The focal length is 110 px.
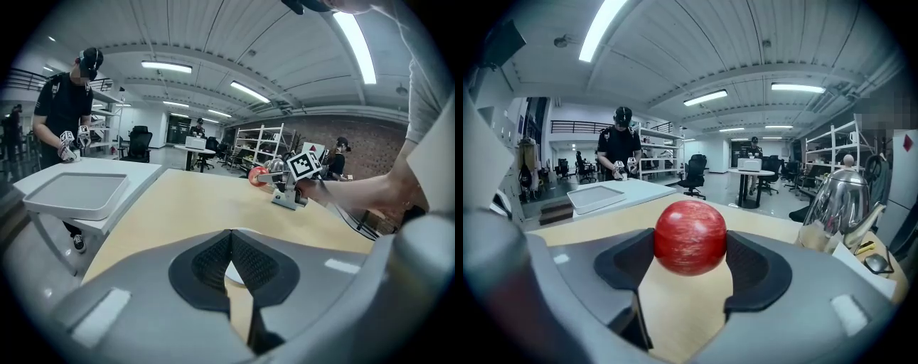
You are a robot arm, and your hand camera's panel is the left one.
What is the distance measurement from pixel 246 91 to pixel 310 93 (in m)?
1.72

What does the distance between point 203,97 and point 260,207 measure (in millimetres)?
5194

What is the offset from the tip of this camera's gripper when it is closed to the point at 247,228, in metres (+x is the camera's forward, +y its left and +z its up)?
(0.193, -0.048, -0.095)

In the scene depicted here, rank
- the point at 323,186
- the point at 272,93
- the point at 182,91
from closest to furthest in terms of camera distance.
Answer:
the point at 323,186
the point at 272,93
the point at 182,91

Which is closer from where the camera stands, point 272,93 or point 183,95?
point 272,93

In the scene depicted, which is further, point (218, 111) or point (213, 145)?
point (218, 111)

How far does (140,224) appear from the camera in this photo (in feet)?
0.70

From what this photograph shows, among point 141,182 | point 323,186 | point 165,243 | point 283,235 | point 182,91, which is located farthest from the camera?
point 182,91

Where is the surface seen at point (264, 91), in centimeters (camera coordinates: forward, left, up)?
(261.0, -107.4, 265.6)

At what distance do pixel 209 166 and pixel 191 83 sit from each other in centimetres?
314.5

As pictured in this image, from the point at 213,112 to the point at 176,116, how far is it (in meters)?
2.08

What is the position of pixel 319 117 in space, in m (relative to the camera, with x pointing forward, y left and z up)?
(2.251, -2.564, 1.753)

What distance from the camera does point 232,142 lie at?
5.11 m

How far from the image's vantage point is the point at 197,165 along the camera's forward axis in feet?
12.59

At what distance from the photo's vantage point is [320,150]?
186.7 cm

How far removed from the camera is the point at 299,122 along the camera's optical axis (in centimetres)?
286.4

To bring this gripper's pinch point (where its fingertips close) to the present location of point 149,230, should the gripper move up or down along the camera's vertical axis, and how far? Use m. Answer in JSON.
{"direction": "down", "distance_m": 0.070}

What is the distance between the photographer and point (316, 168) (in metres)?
0.24

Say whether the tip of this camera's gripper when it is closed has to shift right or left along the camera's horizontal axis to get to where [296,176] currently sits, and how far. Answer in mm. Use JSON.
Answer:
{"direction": "right", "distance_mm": 180}

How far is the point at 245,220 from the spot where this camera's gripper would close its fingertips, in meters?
0.25

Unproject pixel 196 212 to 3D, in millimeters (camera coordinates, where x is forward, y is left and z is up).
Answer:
(326, 106, -105)

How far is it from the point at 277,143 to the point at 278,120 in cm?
148.7

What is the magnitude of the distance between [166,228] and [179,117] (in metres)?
6.52

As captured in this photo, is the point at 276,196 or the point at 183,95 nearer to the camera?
the point at 276,196

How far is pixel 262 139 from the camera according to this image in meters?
3.90

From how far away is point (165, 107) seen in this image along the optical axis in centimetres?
469.7

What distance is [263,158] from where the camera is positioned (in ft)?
13.48
